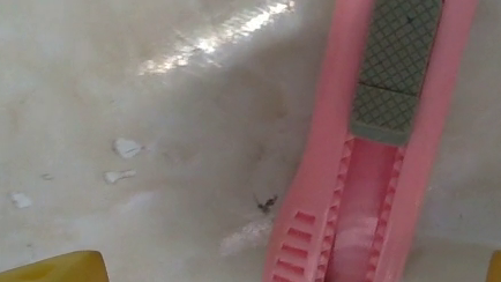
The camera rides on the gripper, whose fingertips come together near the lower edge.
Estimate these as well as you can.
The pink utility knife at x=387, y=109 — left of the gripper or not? no
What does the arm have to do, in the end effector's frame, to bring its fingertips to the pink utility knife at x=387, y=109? right: 19 mm / up: 30 mm / forward: 16 mm
